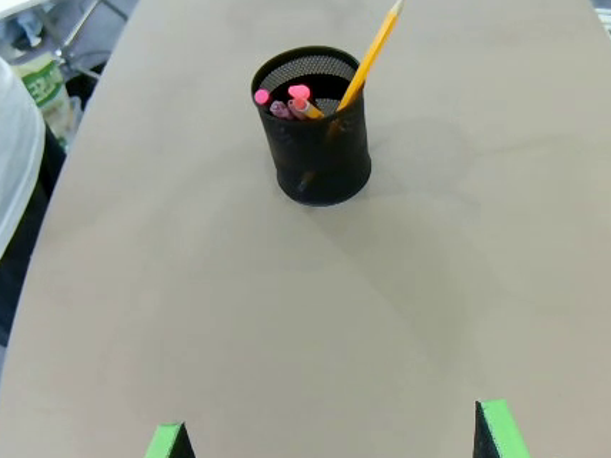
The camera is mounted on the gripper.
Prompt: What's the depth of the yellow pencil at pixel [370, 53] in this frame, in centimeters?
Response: 34.2 centimeters

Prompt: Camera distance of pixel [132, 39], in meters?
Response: 0.619 meters

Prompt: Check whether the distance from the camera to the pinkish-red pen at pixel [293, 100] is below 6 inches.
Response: no

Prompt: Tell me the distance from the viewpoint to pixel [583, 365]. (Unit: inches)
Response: 12.7 inches

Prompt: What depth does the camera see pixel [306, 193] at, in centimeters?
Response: 41.7 centimeters

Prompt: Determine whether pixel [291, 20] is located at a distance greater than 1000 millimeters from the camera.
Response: no

